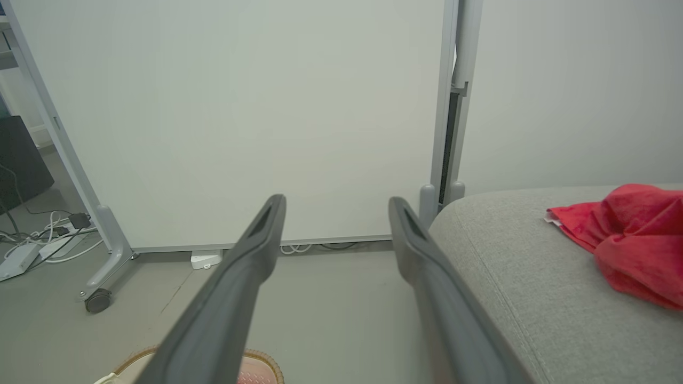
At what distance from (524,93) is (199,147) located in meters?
0.814

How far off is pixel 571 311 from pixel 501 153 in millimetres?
544

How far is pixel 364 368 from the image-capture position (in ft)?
1.749

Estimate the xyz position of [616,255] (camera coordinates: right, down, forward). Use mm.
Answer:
(251, 59, 224)

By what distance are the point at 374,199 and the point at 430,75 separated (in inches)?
13.53

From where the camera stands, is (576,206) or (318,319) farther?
(318,319)

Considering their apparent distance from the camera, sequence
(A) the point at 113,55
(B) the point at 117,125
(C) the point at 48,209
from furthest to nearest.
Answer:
(C) the point at 48,209, (B) the point at 117,125, (A) the point at 113,55

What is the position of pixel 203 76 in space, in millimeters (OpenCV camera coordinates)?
(-313, -264, 593)

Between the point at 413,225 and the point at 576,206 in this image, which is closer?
the point at 413,225

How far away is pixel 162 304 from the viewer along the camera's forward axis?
71.3cm

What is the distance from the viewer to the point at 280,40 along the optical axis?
0.560m

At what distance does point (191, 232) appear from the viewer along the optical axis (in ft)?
2.595

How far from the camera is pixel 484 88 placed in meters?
0.606

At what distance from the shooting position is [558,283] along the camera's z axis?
0.255 meters

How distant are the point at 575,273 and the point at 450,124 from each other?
46.9 cm

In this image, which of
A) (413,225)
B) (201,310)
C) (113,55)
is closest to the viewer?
(201,310)

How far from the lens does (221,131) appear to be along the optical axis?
651 mm

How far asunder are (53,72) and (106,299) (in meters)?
0.605

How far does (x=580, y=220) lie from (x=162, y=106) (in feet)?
2.720

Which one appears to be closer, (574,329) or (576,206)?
(574,329)

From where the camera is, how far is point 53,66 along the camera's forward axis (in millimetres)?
579

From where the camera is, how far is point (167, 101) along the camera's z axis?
61.7cm

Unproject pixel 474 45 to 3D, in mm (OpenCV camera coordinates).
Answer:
(297, -321, 564)
